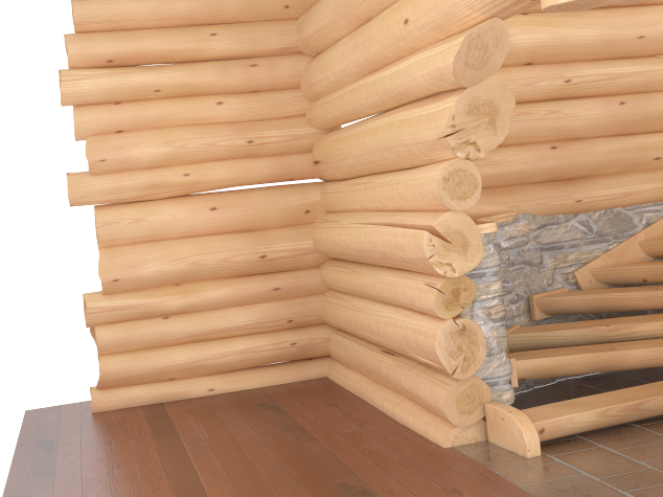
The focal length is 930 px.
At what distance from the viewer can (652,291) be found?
7671 mm

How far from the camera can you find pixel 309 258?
30.6 feet

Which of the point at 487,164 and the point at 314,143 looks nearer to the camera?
the point at 487,164

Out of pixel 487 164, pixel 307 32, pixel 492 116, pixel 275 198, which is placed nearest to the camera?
pixel 492 116

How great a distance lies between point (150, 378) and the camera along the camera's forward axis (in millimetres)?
9018

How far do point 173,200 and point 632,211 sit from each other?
4331mm

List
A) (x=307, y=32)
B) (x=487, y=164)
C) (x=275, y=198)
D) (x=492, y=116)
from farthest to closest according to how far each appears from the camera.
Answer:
1. (x=275, y=198)
2. (x=307, y=32)
3. (x=487, y=164)
4. (x=492, y=116)

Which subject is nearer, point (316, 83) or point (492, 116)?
point (492, 116)

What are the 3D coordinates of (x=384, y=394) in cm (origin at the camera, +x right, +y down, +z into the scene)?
(44, 121, 781)

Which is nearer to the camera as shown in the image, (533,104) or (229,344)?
(533,104)

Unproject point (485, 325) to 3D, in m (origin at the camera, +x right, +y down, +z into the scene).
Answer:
(1.09, 0.55, 6.66)

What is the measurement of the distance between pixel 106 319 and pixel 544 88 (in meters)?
4.60

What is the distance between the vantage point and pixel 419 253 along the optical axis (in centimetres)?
650

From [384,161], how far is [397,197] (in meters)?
0.39

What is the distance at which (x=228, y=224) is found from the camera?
30.2ft

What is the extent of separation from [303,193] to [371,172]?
1.56 m

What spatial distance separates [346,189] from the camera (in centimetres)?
856

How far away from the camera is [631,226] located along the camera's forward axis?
328 inches

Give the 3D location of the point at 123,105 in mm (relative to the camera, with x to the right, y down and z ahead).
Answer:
(-2010, -1385, 8858)

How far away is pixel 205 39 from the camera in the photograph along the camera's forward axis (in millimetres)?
8945

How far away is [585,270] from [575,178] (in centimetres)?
81

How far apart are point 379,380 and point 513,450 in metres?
1.96

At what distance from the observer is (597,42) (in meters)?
8.02
